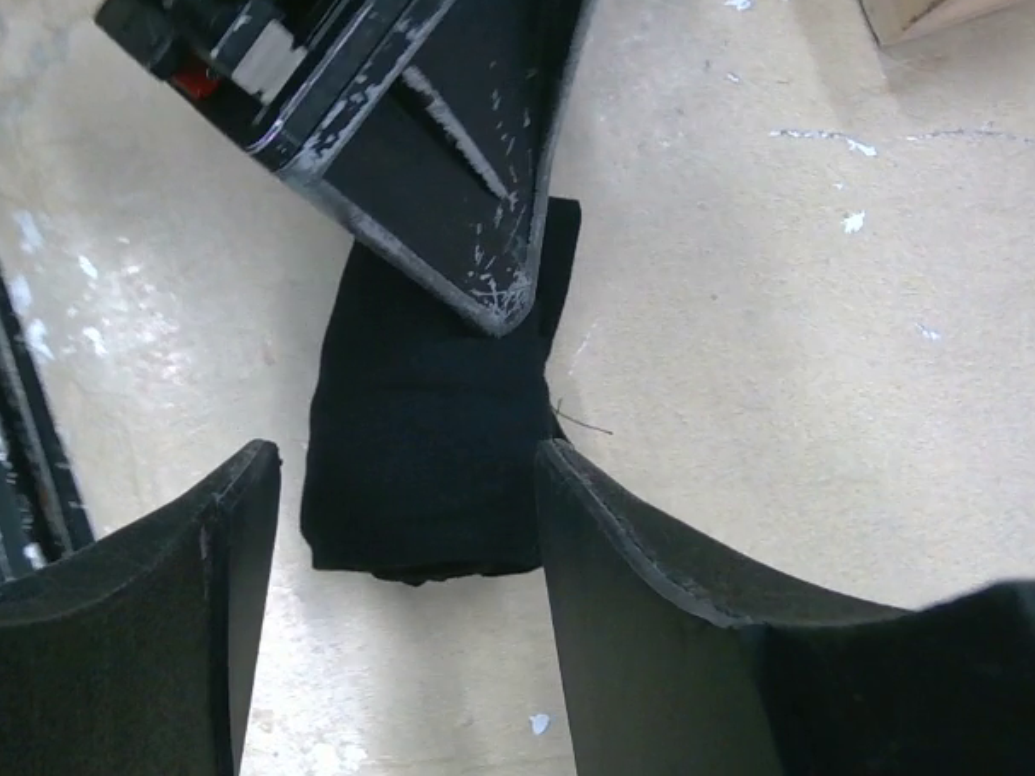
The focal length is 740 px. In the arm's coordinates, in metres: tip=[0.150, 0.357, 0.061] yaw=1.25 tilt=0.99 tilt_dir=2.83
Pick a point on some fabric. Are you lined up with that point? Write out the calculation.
Fabric: at (435, 418)
Going straight down, the gripper lands at: (410, 454)
Offset right in the image ~ 0.005 m
Offset up in the image ~ 0.008 m
Image right, in the arm's axes = (cos(yaw), sin(yaw)) = (cos(1.25), sin(1.25)) = (0.315, 0.949)
Image up, in the arm's axes = (-sin(yaw), cos(yaw)) = (-0.949, 0.315)
Move = offset right * image right + offset up * image up = 0.005 * (0.315, 0.949) + 0.008 * (-0.949, 0.315) = (-0.006, 0.007) m
Target = tip + move = (0.150, 0.357) + (-0.006, 0.007) = (0.144, 0.364) m
Length of the move = sqrt((-0.006)**2 + 0.007**2) = 0.009 m
Lined up (within 0.02 m)? 0.009 < 0.02, so yes
